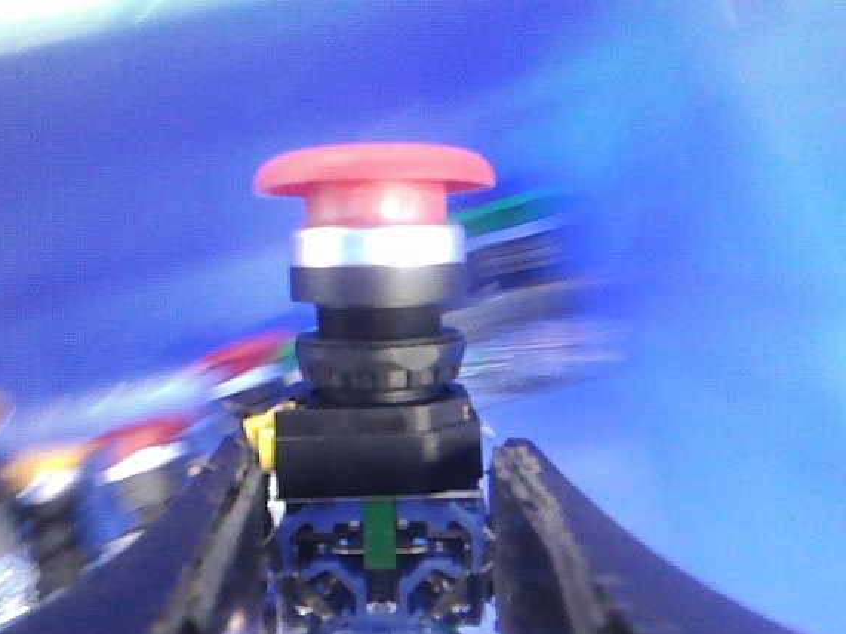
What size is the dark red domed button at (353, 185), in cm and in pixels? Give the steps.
Actual span ~ 3.7 cm
Endpoints: (255, 185), (492, 185)
Span in pixels = 492 - 255 = 237 px
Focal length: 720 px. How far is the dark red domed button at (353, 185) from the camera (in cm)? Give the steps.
Distance from the camera = focal length * actual span / span in pixels = 720 * 3.7 / 237 = 11.2 cm
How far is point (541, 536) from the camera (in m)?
0.088
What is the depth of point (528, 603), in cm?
9.4
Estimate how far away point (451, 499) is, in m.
0.110
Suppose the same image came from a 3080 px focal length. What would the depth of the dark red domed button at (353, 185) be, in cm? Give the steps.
Distance from the camera = focal length * actual span / span in pixels = 3080 * 3.7 / 237 = 48.1 cm
